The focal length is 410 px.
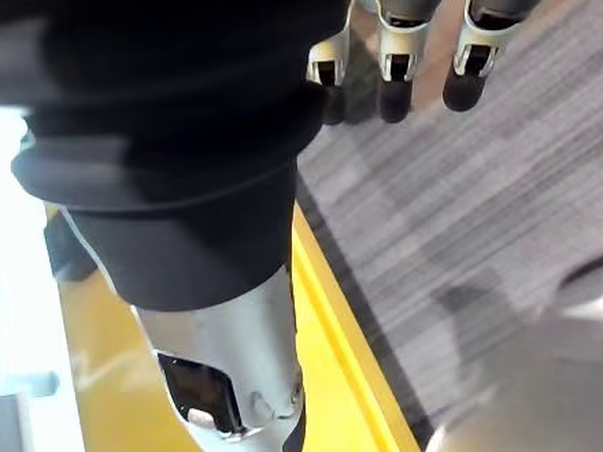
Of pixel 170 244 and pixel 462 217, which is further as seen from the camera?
pixel 462 217

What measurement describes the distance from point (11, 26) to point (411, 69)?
0.505 ft

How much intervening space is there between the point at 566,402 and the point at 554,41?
0.63 meters

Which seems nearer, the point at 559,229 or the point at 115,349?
the point at 559,229

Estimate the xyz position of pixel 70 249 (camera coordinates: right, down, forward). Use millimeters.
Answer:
(-363, 37, 691)

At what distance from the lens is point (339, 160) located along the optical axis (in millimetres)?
753

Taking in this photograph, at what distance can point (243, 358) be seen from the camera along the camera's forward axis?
0.07 metres

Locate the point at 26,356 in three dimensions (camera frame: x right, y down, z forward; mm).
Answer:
(-620, 295, 1007)

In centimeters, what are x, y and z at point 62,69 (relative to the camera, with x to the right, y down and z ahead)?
(-2.4, -1.6, 4.3)

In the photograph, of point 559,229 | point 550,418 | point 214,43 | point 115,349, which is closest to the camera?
point 214,43

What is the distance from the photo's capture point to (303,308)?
505 millimetres

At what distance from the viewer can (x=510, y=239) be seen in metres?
0.57

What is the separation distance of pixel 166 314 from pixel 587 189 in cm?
62.0

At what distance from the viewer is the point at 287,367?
0.08 meters

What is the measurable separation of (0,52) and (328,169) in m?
0.73

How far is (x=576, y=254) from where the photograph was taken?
0.53 metres

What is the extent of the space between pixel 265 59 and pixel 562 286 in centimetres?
60.2

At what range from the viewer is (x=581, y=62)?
1.837ft

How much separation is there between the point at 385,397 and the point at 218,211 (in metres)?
0.47

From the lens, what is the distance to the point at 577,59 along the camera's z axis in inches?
22.15

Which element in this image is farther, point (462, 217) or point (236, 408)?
point (462, 217)

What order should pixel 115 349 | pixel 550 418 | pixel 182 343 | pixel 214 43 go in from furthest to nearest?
1. pixel 115 349
2. pixel 550 418
3. pixel 182 343
4. pixel 214 43

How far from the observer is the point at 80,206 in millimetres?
52
